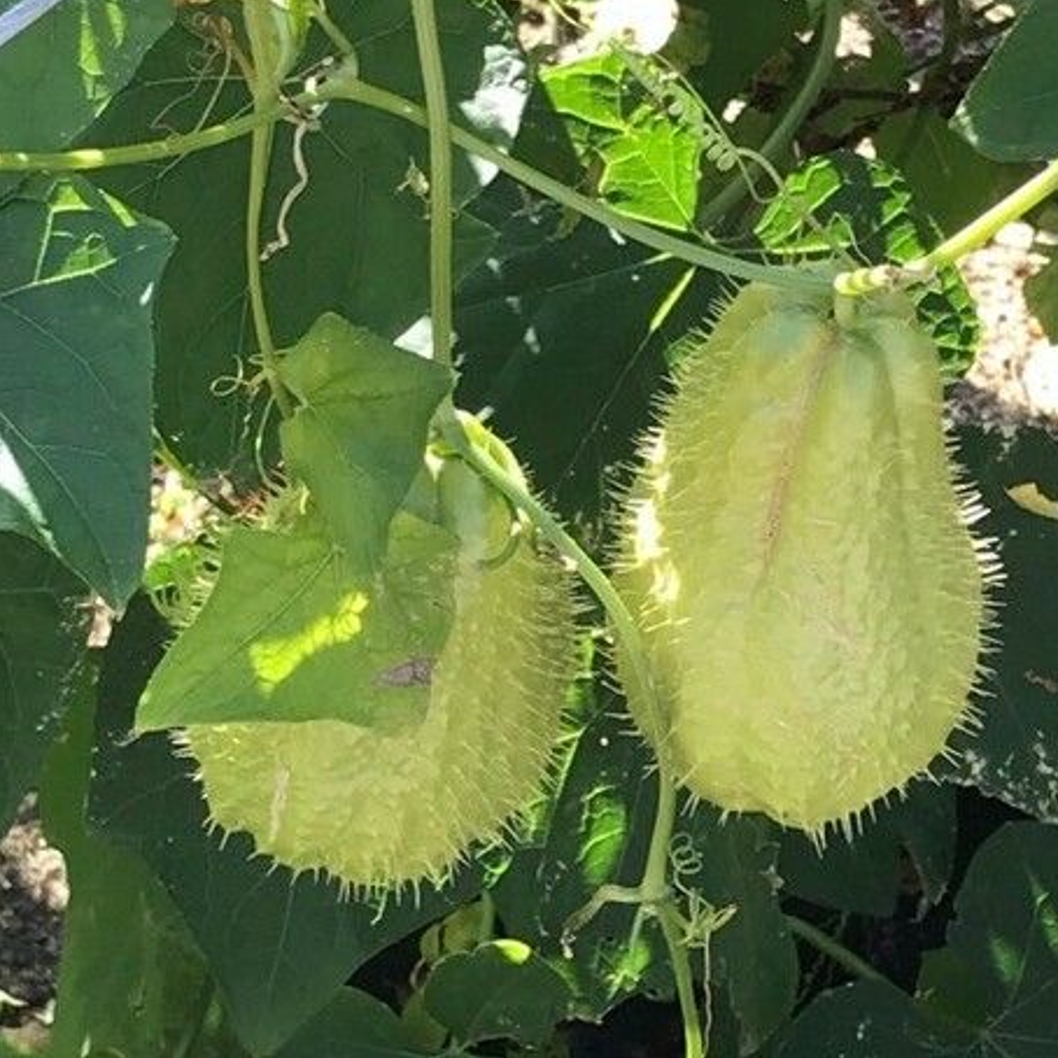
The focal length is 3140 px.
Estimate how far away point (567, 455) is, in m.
0.953
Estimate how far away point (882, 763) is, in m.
0.780
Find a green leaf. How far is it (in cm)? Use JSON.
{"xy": [339, 185], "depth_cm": 87.3}
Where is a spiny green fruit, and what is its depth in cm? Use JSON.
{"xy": [805, 558], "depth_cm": 76.8}
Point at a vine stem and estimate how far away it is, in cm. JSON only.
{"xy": [656, 728], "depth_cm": 78.5}
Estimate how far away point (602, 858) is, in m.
0.990
